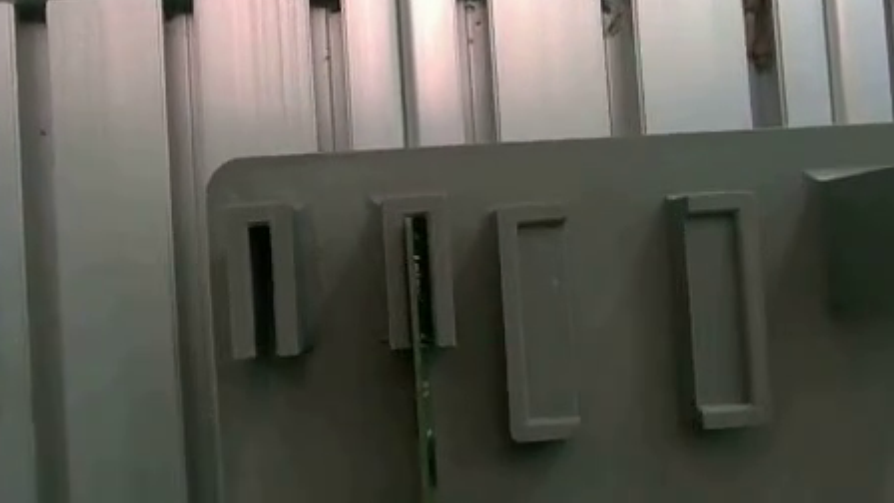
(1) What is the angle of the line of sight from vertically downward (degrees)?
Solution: 6°
